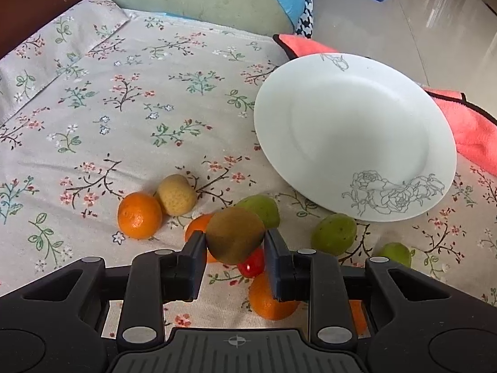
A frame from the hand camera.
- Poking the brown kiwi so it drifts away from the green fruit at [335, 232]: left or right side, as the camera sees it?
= right
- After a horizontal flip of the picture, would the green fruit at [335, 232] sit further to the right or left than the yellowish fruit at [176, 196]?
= left
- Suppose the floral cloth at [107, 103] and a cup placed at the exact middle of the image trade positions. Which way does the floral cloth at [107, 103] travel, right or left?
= right
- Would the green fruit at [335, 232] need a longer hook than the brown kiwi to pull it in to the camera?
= yes
